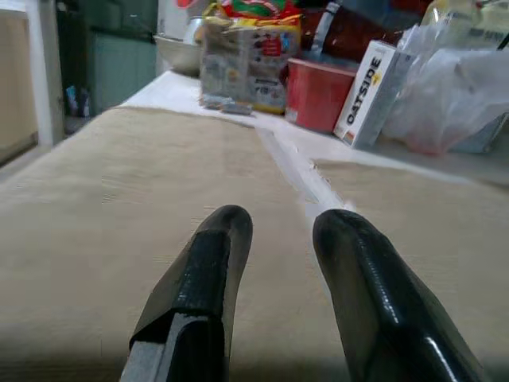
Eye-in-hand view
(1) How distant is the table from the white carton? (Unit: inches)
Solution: 12.3 in
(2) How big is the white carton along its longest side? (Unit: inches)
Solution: 4.7 in
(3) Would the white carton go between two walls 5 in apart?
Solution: Yes
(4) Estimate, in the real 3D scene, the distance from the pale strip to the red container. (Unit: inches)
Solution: 7.2 in
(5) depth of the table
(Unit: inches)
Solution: 6.8 in
